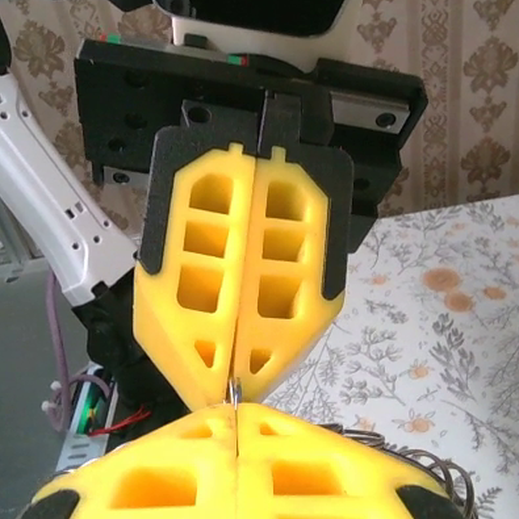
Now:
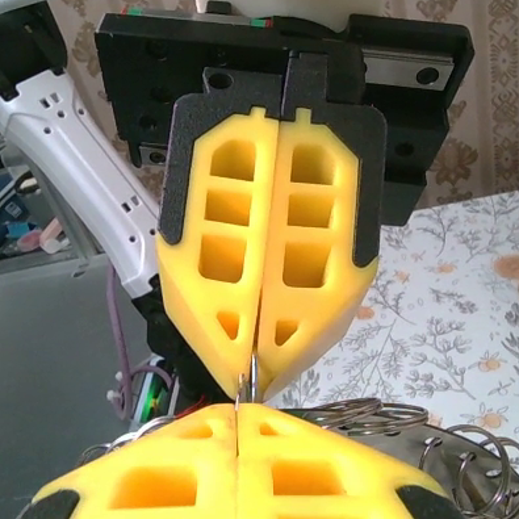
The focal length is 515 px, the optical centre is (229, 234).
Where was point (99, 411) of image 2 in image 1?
[33, 423]
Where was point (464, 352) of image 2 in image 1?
[395, 360]
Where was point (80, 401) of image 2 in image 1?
[13, 412]
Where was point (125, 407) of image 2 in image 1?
[62, 418]
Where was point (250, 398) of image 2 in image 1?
moved
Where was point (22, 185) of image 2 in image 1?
out of view
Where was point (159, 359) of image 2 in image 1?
[97, 368]
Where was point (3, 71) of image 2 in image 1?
out of view
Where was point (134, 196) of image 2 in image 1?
[78, 202]
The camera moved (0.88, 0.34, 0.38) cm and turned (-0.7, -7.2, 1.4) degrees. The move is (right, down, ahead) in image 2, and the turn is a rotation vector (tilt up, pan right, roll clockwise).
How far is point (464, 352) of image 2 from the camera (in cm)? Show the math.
In image 1: (395, 360)
Lens distortion: small
Without the rotation = (395, 360) rotated by (0.7, 7.2, -1.4) degrees = (472, 354)
Parallax in x = 472 - 464 = 8 px, too small to triangulate
Estimated depth ≈ 46.2 cm
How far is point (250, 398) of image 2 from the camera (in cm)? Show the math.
In image 1: it moved, so can't triangulate
Estimated depth ≈ 10.8 cm
